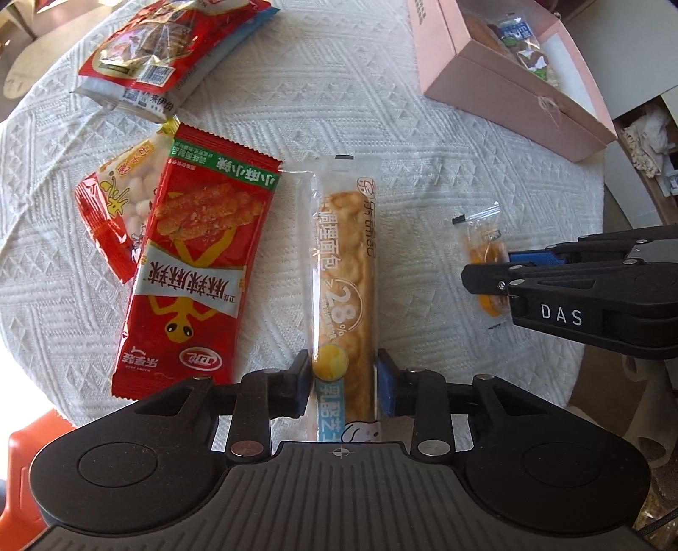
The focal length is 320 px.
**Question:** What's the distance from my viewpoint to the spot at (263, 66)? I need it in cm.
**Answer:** 18.1 centimeters.

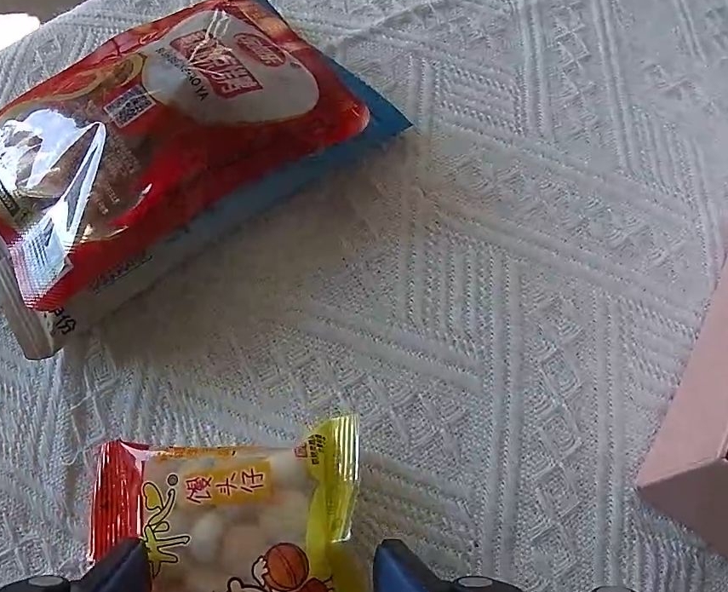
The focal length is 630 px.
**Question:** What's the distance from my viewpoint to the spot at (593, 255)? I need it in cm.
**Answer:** 20.5 centimeters.

